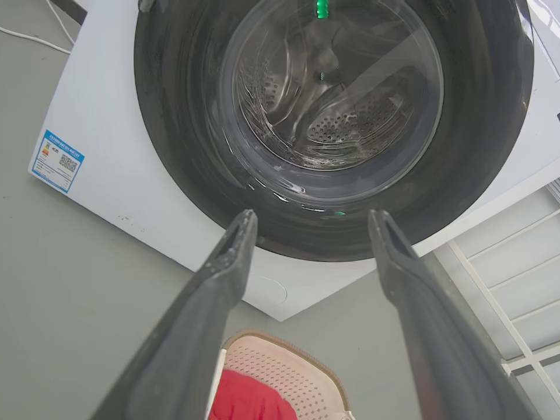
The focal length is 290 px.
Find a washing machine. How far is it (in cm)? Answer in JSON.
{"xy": [305, 111], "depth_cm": 46.2}
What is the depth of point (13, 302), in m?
0.42
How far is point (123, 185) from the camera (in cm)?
52.1
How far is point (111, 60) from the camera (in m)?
0.40
